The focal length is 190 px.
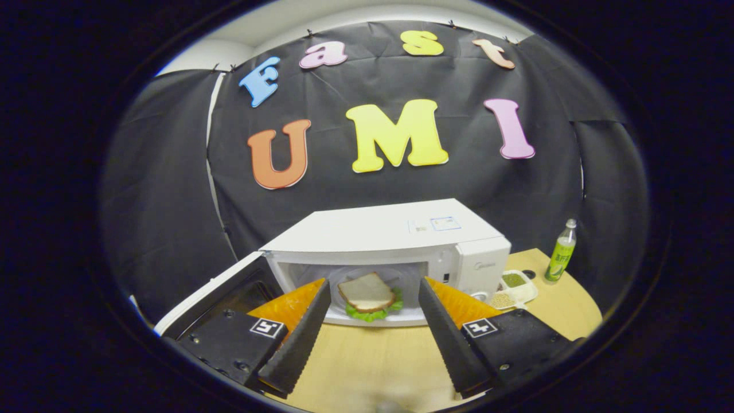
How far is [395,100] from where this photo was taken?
1.925 ft

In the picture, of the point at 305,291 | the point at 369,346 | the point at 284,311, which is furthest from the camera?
the point at 369,346

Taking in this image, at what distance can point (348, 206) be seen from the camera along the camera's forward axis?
0.70 metres

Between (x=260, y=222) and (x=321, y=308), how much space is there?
0.81m

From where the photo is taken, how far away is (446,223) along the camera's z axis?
13.09 inches

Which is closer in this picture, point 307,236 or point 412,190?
point 307,236

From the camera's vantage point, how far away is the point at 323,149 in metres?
0.66

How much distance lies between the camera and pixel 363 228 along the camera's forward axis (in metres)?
0.38

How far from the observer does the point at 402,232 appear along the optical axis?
0.32 metres

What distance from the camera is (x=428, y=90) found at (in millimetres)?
555

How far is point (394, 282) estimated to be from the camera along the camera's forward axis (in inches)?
16.94

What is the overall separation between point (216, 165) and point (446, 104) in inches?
46.44

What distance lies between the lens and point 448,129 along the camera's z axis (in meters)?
0.58

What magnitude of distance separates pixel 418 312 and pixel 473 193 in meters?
0.51

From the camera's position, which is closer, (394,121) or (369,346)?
(369,346)

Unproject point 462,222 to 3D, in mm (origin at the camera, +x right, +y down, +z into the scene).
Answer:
(179, 26, 321)

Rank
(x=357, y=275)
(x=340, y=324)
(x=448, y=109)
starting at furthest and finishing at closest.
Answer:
(x=448, y=109) > (x=357, y=275) > (x=340, y=324)

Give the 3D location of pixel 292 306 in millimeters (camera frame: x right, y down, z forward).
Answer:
(-50, 70, 96)

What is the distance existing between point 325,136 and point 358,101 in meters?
0.21

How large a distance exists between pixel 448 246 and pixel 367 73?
0.78 meters

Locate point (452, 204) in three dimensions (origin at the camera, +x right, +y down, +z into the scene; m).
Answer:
(0.228, -0.020, 0.471)

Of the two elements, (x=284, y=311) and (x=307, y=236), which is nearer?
(x=284, y=311)

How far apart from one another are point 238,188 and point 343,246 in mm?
771
